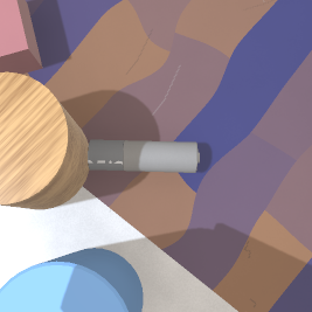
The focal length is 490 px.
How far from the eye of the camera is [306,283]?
0.23 meters

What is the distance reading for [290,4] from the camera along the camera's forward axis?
0.25 meters

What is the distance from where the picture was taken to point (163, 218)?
23.2cm

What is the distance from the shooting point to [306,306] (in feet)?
0.74

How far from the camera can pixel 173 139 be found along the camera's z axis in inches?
9.34

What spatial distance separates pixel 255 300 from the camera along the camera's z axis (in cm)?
22.6

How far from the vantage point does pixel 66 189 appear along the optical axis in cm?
20.7
